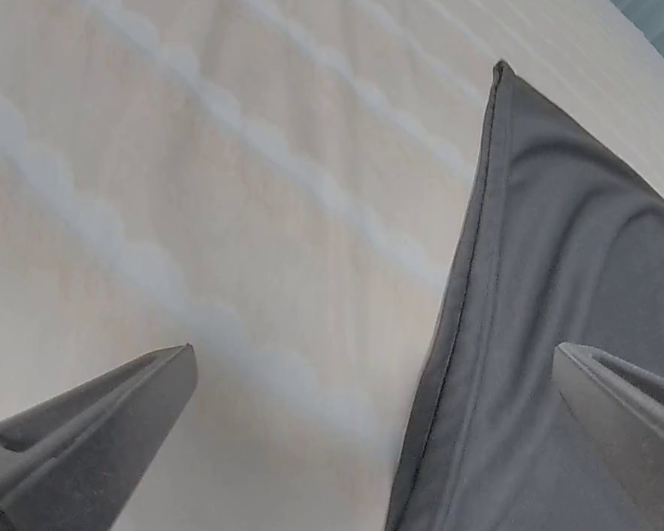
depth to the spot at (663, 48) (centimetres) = 105.4
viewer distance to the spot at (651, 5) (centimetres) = 95.1
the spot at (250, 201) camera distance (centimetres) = 16.1
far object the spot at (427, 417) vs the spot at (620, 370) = spot at (427, 417)
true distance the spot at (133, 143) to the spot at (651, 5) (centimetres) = 175.2
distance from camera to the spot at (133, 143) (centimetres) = 14.4
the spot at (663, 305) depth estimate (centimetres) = 25.4
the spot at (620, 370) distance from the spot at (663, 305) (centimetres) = 27.0
